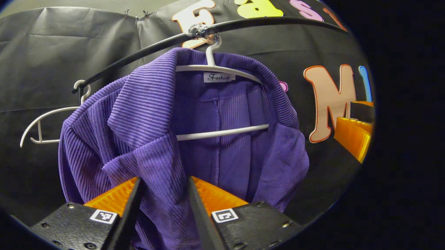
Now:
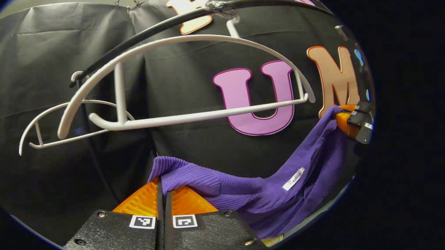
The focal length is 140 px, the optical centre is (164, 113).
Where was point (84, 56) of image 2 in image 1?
[89, 64]
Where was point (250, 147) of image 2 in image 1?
hidden
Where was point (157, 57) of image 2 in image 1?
hidden
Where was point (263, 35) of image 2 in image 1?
[260, 54]
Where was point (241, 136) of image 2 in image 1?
hidden
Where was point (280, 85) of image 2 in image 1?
hidden
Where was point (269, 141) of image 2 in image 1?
hidden
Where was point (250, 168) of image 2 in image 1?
hidden
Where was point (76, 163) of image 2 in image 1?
hidden
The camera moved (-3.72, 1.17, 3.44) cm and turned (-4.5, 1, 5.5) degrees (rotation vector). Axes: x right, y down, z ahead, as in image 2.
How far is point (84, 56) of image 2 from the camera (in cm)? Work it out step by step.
In image 1: (89, 64)
Lens distortion: too large to triangulate
Estimated depth ≈ 45.3 cm
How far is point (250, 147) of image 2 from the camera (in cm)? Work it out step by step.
In image 1: hidden, so can't triangulate
Estimated depth ≈ 40.5 cm
